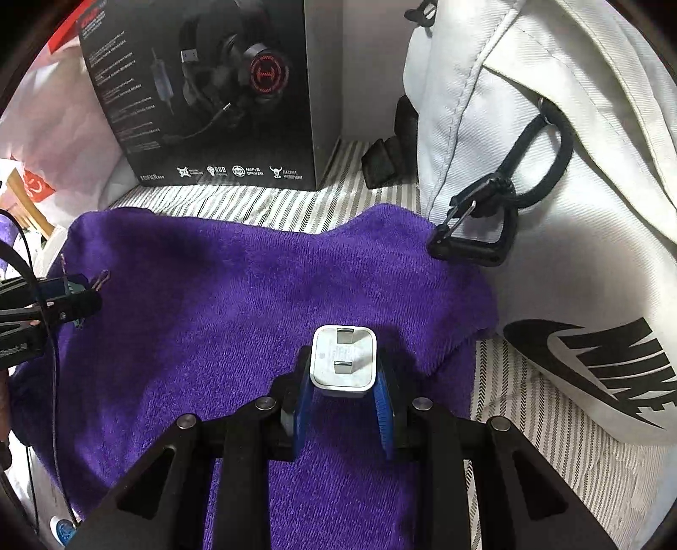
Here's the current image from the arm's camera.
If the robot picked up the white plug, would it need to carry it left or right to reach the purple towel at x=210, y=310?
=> left
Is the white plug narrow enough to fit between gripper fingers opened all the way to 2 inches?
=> yes
